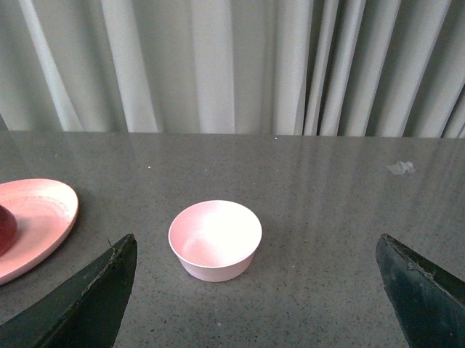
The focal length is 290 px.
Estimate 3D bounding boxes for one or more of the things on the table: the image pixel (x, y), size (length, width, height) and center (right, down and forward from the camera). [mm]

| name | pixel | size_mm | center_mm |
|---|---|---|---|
| pink bowl | [214, 241] | [120, 116, 37] | [-21, 92, 394] |

